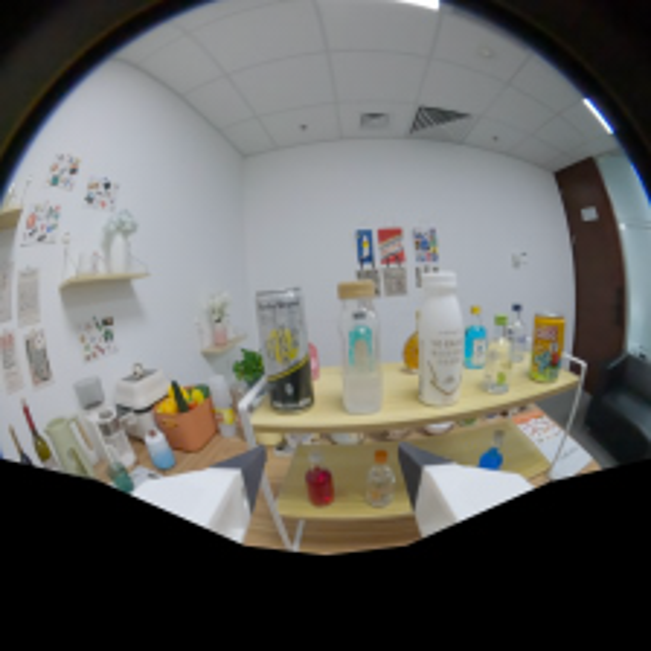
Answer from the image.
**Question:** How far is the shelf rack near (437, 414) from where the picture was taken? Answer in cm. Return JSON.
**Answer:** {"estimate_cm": 24.5}

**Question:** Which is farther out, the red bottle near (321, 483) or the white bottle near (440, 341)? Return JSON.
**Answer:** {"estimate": "red bottle"}

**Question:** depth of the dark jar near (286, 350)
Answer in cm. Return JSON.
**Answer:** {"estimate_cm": 27.1}

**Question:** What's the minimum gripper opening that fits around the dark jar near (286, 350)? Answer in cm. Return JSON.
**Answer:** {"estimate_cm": 4.5}

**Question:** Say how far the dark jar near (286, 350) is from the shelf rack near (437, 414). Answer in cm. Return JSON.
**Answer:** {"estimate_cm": 17.9}

